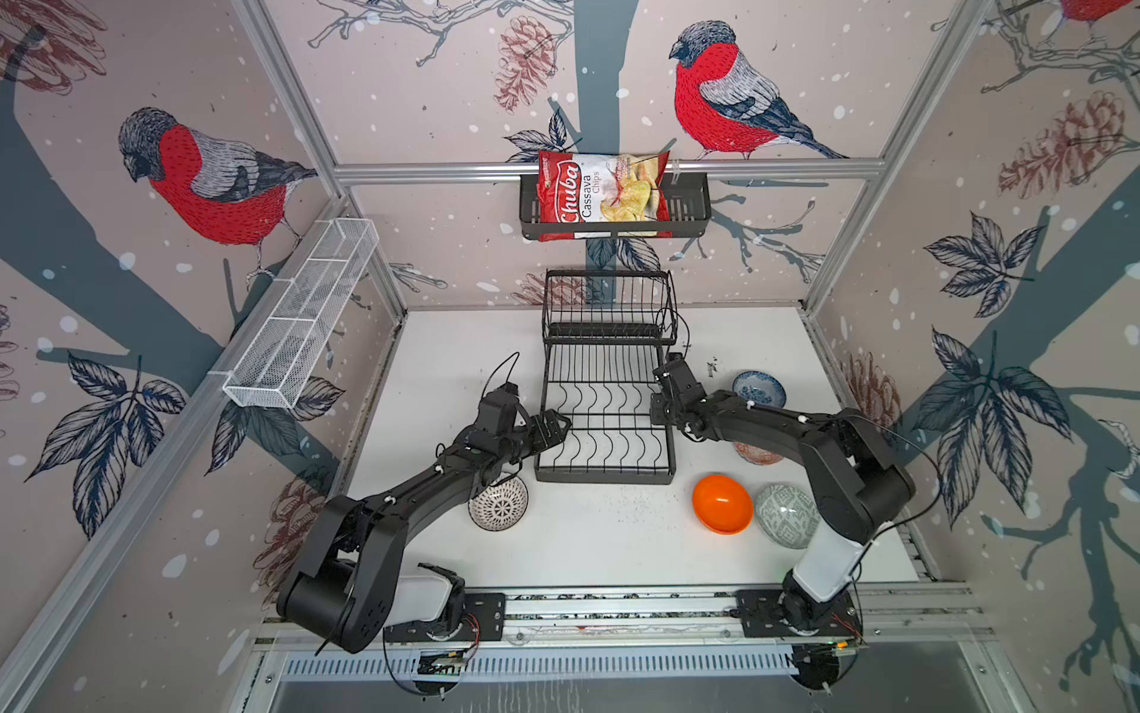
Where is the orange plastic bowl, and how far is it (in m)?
(721, 504), 0.863 m
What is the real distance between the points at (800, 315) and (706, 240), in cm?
37.2
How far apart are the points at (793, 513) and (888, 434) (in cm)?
33.3
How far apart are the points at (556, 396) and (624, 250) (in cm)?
44.3
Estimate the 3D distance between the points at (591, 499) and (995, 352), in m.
0.748
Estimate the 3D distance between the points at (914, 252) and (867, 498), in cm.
65.4
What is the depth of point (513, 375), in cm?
82.1
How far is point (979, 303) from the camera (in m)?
0.735
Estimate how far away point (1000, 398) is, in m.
0.706
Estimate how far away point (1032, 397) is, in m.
0.654
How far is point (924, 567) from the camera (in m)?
0.817
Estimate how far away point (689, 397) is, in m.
0.760
